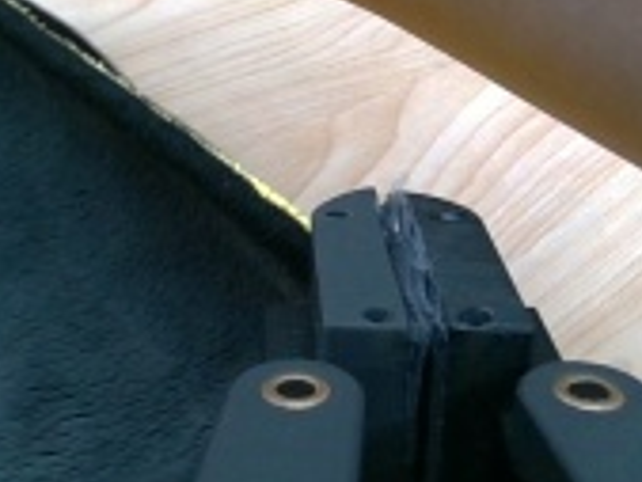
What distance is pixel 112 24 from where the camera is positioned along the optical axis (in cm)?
31.5

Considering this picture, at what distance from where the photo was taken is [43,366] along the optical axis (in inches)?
8.07

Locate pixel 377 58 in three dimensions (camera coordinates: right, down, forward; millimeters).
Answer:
(24, -78, 353)

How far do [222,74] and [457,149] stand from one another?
0.312 feet

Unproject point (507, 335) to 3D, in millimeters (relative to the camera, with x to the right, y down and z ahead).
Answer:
(20, 10, 89)

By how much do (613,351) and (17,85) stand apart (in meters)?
0.209

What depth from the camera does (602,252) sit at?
303 mm

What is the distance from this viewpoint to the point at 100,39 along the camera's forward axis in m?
0.306

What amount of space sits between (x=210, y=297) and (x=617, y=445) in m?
0.169

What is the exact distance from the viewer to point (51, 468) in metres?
0.188

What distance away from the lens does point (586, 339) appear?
0.876 ft

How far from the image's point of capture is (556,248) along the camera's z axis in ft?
0.971

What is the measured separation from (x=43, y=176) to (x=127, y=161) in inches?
0.99

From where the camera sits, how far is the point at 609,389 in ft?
0.256

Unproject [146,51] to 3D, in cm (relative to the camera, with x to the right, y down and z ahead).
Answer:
(-6.5, -7.1, 30.8)

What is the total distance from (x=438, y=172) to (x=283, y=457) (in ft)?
0.814

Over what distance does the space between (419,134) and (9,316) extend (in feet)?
0.567

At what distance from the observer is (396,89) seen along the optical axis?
340 millimetres
